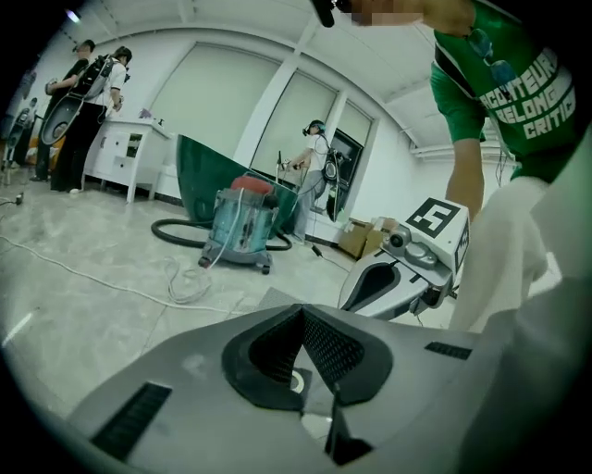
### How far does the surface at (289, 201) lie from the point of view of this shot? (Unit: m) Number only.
1.33

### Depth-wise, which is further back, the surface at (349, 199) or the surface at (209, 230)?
surface at (349, 199)

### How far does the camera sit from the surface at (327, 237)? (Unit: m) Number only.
2.19

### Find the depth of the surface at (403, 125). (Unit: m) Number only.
1.91

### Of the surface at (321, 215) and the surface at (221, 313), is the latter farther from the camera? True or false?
false

